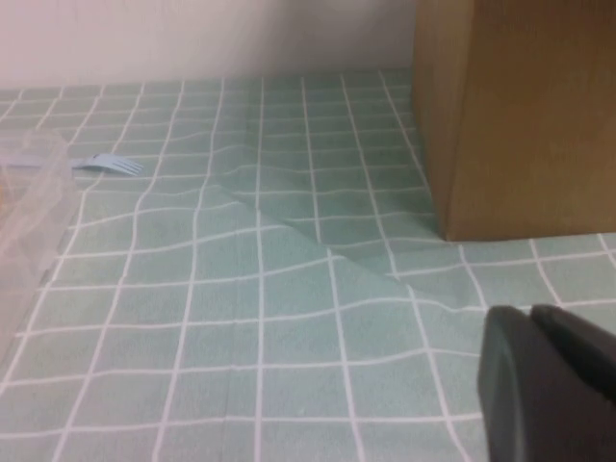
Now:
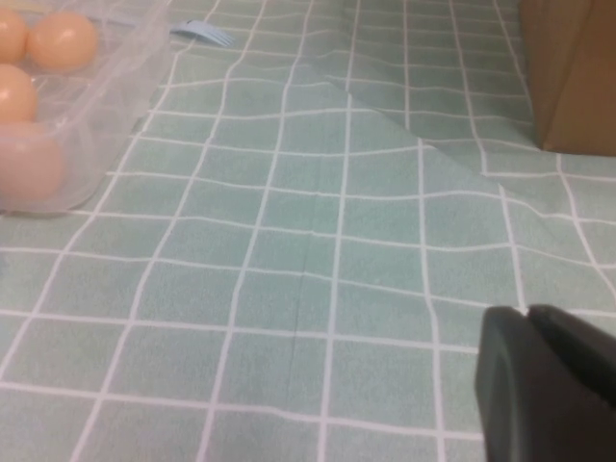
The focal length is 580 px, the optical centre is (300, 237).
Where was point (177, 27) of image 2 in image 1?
[84, 163]
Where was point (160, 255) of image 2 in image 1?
[73, 423]
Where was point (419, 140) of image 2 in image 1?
[328, 251]
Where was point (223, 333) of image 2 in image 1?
out of view
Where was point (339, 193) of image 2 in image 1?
[257, 318]
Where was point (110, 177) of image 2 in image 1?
[19, 339]
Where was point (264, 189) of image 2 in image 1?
[181, 325]
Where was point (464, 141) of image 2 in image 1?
[373, 242]
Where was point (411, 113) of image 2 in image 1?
[321, 219]
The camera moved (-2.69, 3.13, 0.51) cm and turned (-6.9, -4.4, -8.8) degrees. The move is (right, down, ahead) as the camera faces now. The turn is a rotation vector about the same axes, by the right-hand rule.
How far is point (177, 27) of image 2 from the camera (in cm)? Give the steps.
Match in image 1: (84, 163)
Lens distortion: small
With the camera's turn undone = (84, 163) rotated by (6.9, 4.4, 8.8) degrees = (147, 64)
Shift in y = 64 - 27 = 37 px
Pixels from centre = 64 - 237 = -173 px
Depth = (focal length * move down - pixels from centre * move ahead) / shift = (580 * 3.13 - (-173) * 0.51) / 37 = (1815.4 - (-88.23)) / 37 = 1903.63 / 37 = 51.4 cm
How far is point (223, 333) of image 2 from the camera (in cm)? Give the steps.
Match in image 1: out of view, so can't triangulate
Depth: about 27.3 cm
